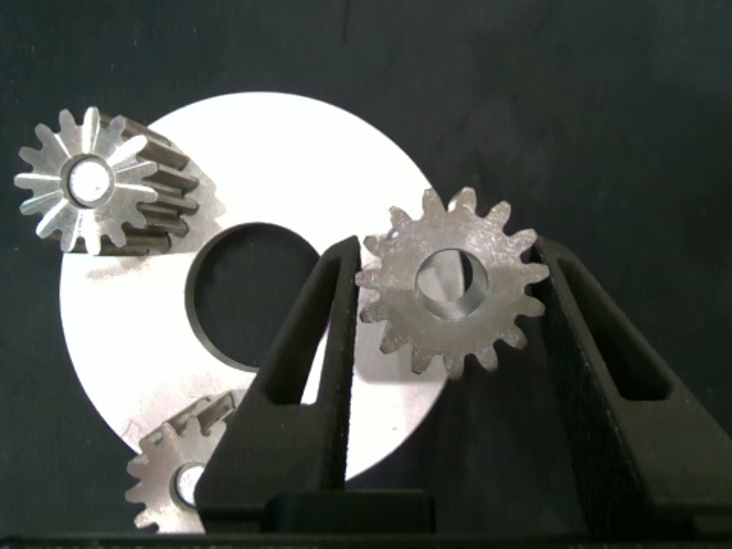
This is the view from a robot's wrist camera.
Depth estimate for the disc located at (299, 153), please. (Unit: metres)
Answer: I'd estimate 0.165m.
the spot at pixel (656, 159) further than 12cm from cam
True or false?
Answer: True.
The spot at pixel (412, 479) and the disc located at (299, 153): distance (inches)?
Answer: It comes to 4.7in.
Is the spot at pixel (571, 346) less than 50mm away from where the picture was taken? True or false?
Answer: False.
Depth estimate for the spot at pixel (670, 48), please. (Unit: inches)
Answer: Roughly 6.3in from the viewpoint.
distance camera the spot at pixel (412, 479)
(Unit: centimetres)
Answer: It's 17.6cm away.
